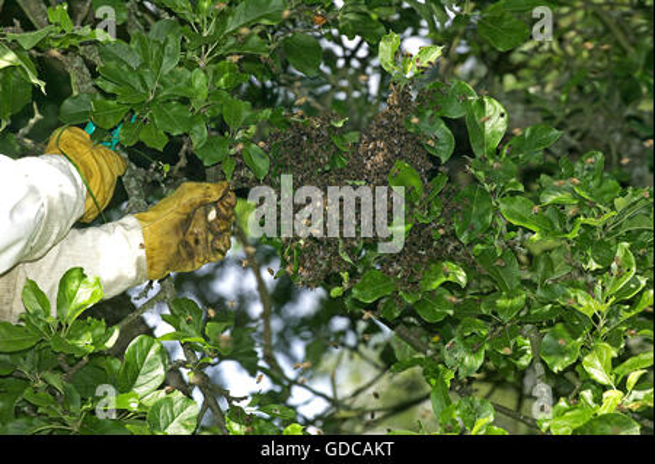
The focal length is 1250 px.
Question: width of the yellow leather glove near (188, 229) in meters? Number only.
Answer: 0.10

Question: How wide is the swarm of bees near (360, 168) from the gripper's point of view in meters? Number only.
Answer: 0.25

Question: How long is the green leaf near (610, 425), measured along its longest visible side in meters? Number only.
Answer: 0.07

